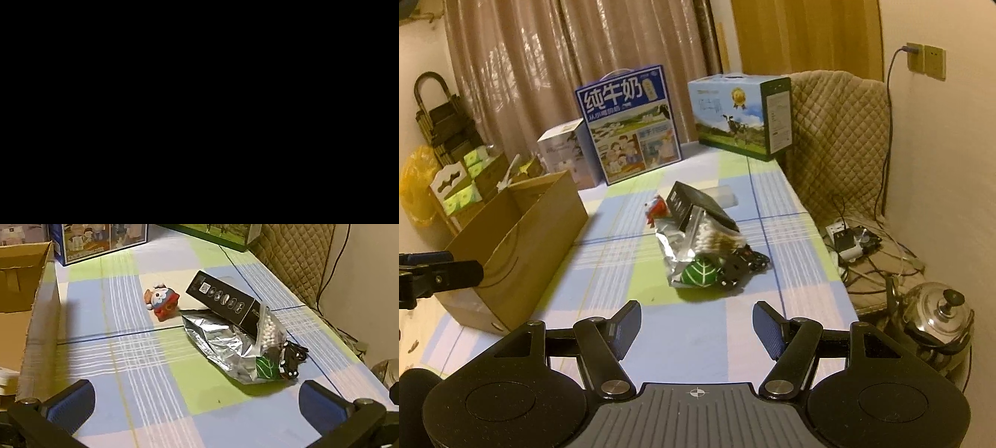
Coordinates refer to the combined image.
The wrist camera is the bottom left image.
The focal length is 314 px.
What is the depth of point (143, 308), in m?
0.551
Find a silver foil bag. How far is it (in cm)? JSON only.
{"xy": [227, 345], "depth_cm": 44.6}
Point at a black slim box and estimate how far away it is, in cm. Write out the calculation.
Location: (227, 304)
Endpoints: (219, 316), (238, 290)
Apparent size = √((238 - 219)² + (316 - 290)²) = 32 px
True size ≈ 4.8 cm
Depth = focal length × true size / apparent size = 314 × 4.8 / 32 = 47.1 cm
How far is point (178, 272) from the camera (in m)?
0.662
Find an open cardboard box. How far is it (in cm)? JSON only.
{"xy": [34, 310], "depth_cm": 31.1}
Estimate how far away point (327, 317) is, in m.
1.197
